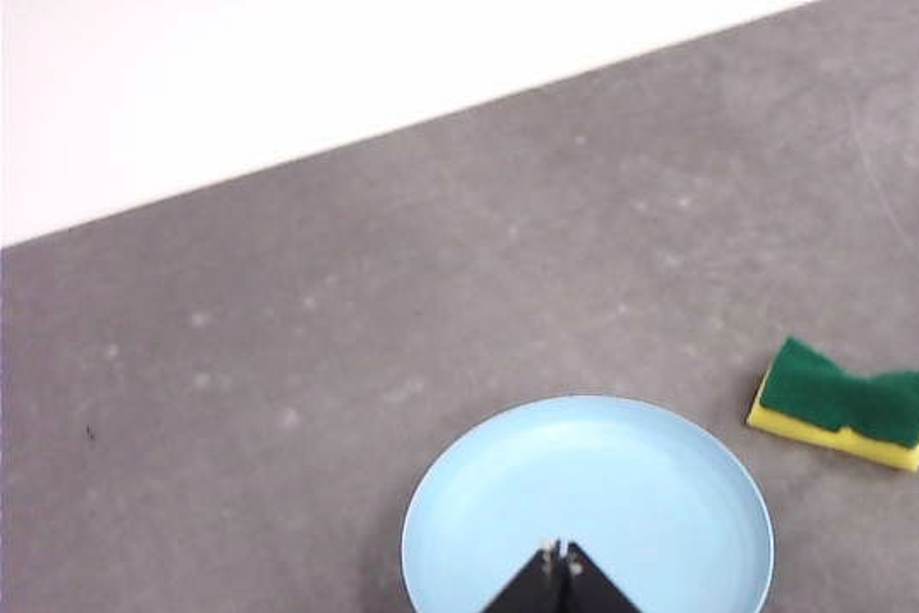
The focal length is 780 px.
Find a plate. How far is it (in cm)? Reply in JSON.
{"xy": [613, 475], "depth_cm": 47.5}
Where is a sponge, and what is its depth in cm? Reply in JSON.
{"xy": [877, 418], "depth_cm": 46.6}
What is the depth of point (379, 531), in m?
0.459
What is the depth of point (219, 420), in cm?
52.7
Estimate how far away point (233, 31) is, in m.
0.670
